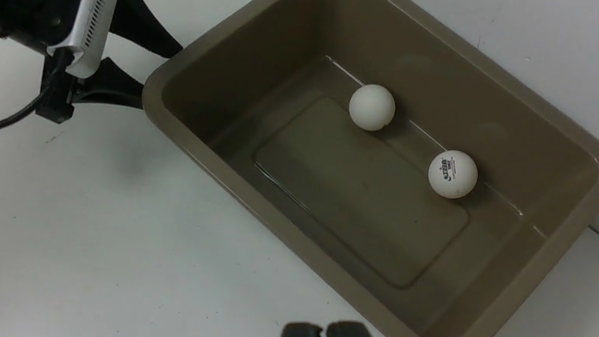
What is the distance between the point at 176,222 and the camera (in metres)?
0.57

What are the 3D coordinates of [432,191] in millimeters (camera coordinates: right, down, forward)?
(116, 20, 609)

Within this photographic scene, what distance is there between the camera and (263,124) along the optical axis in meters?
0.62

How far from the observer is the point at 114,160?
59.6 cm

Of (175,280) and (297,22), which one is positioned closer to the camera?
(175,280)

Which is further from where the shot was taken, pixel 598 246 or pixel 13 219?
pixel 598 246

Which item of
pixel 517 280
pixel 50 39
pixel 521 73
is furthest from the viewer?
pixel 521 73

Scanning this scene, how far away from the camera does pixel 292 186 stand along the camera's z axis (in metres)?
0.60

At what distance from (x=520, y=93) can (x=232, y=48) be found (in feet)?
0.76

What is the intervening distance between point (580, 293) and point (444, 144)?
6.72 inches

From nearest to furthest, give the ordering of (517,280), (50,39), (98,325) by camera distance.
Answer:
(50,39), (517,280), (98,325)

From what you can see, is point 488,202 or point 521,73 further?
point 488,202

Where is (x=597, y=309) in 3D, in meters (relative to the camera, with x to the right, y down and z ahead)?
(0.243, 0.116, 0.572)

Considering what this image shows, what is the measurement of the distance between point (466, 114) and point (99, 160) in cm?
31.3

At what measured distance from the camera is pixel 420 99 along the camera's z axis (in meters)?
0.62

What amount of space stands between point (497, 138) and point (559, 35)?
0.10m

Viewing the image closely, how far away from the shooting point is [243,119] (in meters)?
0.62

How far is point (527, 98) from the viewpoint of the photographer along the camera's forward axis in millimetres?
551

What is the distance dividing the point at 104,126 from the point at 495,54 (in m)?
0.33

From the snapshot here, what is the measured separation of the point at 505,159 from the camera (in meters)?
0.59

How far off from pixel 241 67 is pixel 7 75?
21.4 cm

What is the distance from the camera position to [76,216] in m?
0.56

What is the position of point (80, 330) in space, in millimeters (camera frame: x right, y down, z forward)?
(-162, 120, 517)
